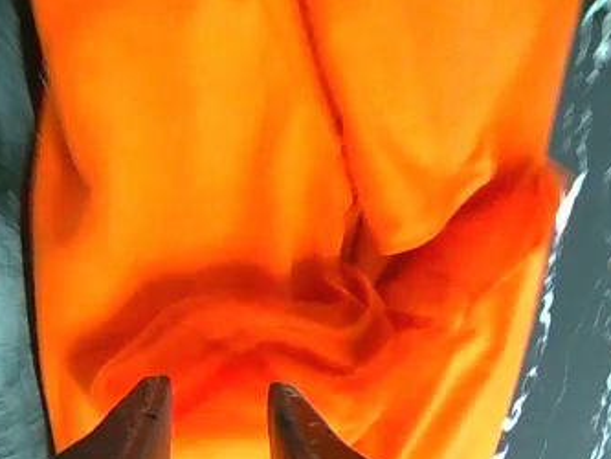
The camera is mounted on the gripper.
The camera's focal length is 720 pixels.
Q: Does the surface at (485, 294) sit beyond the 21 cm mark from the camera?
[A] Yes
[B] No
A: [A] Yes
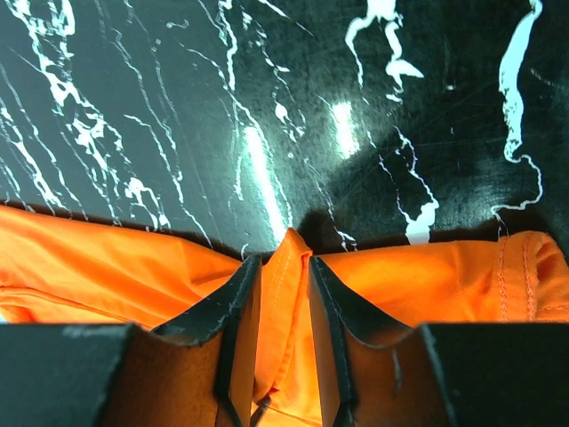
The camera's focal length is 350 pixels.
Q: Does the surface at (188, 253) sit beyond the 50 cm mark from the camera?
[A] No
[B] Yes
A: [A] No
